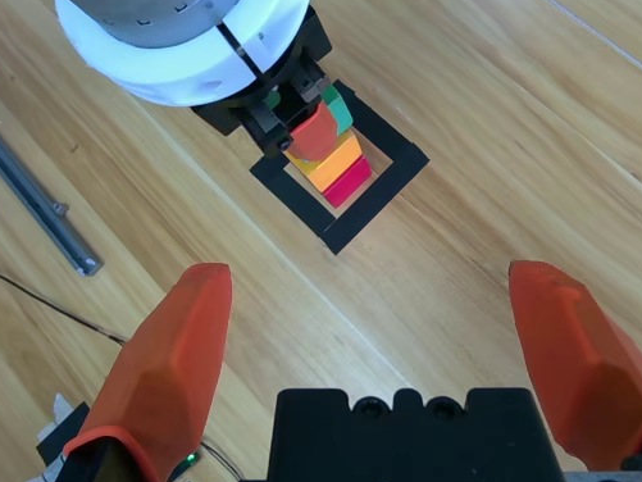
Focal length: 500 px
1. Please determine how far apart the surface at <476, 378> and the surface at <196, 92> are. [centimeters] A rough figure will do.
about 27cm
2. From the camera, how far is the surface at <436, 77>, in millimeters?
about 389mm
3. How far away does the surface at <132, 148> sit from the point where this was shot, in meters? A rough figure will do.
about 0.44m
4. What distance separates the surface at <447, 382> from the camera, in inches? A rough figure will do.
about 14in
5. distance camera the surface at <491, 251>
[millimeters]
about 357mm
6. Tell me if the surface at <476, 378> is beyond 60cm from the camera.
nope
